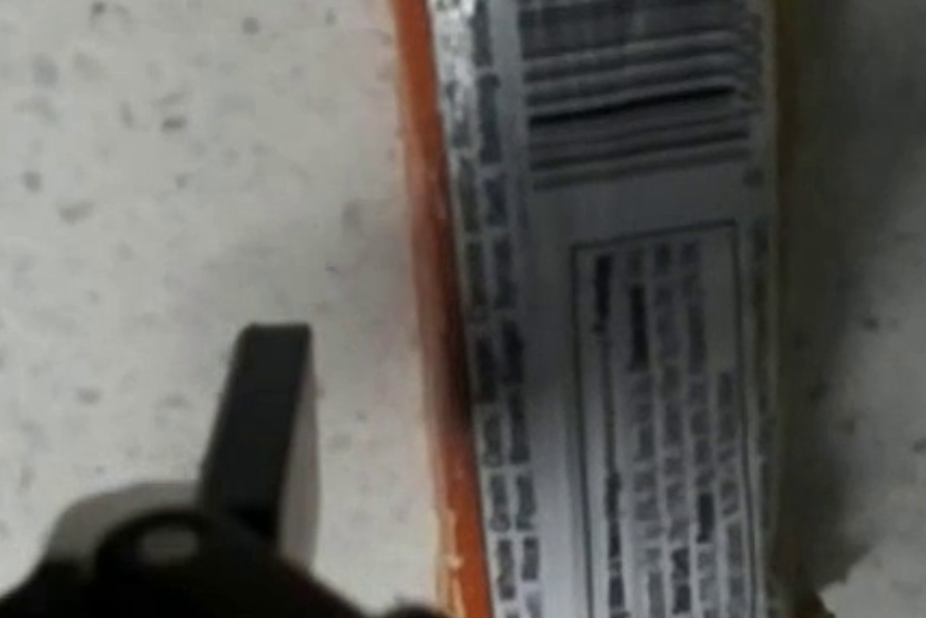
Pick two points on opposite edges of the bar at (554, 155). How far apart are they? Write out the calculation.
Physical size ≈ 3.8 cm
Endpoints: (406, 174), (779, 128)
Apparent size = √((779 − 406)² + (174 − 128)²) = 376 px
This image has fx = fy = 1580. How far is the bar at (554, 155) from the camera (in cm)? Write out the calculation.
Depth = focal length × physical size / apparent size = 1580 × 3.8 / 376 = 16.0 cm
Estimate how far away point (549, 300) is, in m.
0.161
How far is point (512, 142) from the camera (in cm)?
15.6
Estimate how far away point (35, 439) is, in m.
0.188
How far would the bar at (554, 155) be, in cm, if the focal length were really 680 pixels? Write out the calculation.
Depth = focal length × physical size / apparent size = 680 × 3.8 / 376 = 6.9 cm
